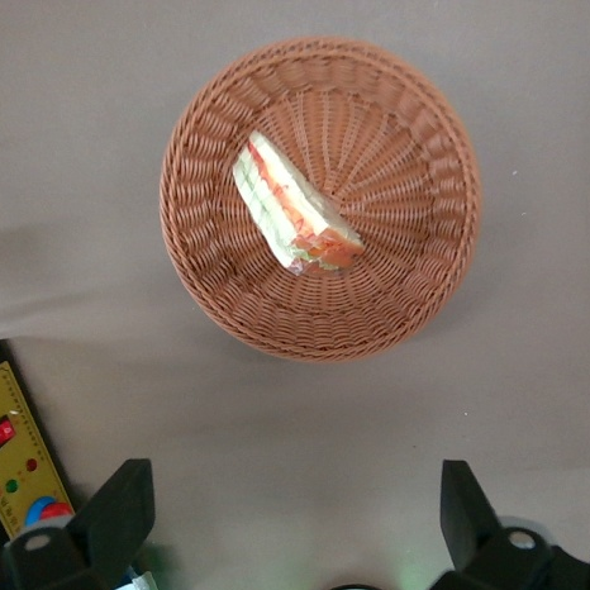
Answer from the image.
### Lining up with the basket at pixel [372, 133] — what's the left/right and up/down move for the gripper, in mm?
47 mm to the right; 167 mm up

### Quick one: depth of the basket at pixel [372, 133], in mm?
roughly 464 mm

